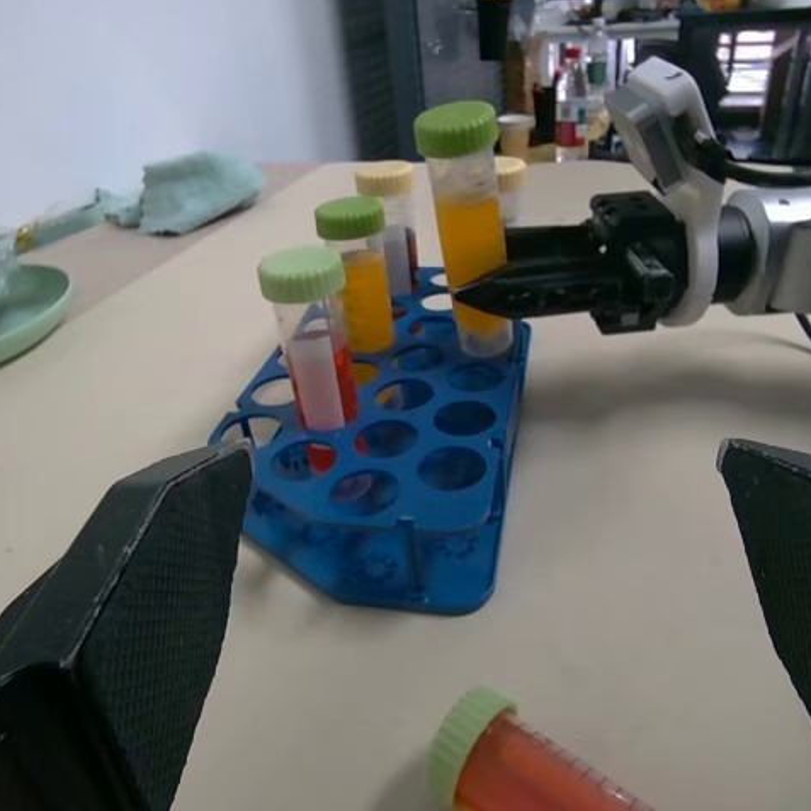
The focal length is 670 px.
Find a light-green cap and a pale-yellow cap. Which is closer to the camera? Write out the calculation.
Light-green cap: at (298, 274), depth ≈ 27.2 cm
Pale-yellow cap: at (378, 177), depth ≈ 39.3 cm
Comparison: 27.2 < 39.3
Closer to the camera: light-green cap
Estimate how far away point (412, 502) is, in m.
0.257
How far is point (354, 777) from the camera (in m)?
0.208
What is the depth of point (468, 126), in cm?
28.8
